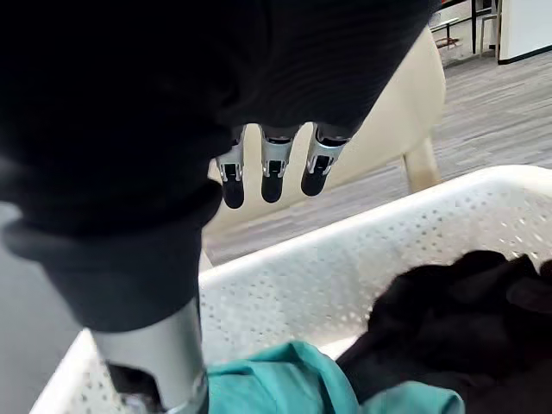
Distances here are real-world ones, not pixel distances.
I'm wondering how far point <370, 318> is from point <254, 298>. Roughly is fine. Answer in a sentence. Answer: The estimated distance from point <370, 318> to point <254, 298> is 96 mm.
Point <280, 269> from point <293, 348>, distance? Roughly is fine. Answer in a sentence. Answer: Measured in 3D, the distance from point <280, 269> to point <293, 348> is 70 mm.
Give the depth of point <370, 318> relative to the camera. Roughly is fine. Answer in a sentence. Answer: The estimated depth of point <370, 318> from the camera is 213 mm.
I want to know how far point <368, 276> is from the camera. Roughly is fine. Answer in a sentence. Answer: From where the picture was taken, point <368, 276> is about 205 mm away.
